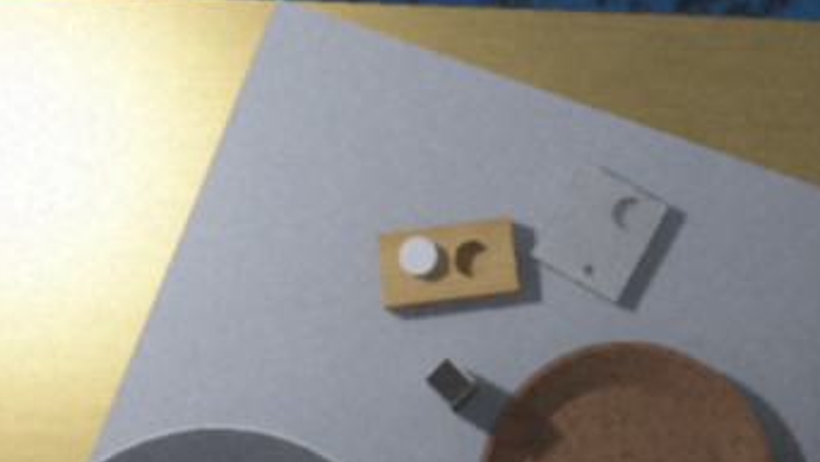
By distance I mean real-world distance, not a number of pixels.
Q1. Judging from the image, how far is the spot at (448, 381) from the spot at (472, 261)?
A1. 8.5 centimeters

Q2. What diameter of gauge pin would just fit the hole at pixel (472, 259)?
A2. 2.0 centimeters

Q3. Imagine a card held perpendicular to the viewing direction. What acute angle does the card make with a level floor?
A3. 10 deg

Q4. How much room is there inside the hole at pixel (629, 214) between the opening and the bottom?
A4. 0.7 centimeters

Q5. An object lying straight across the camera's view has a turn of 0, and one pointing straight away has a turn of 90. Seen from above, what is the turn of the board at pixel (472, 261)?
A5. 7 deg

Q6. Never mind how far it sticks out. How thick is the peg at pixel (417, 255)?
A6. 2.0 centimeters

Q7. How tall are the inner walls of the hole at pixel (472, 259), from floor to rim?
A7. 1.0 centimeters

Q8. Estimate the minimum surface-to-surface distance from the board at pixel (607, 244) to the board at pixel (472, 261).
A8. 0.8 centimeters

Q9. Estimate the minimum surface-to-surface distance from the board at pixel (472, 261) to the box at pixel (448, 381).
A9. 3.3 centimeters

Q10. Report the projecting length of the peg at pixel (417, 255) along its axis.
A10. 0.9 centimeters

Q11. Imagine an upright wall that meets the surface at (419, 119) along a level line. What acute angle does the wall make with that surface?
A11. 90 deg

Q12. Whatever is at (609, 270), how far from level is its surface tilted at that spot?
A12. 0 deg

